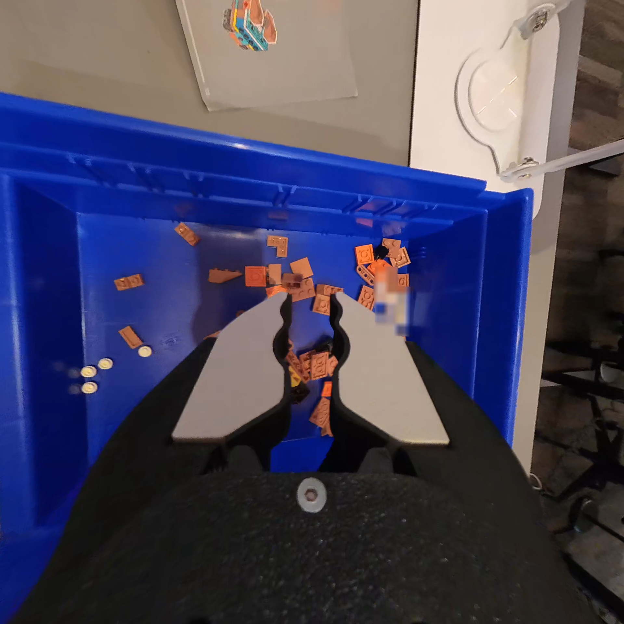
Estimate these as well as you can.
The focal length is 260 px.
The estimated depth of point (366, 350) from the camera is 0.091m.
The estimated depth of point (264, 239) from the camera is 0.212m.
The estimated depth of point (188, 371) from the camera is 0.080m.
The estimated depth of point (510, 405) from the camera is 0.168m.
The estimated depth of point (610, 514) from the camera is 1.716m.
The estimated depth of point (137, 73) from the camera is 0.183m.
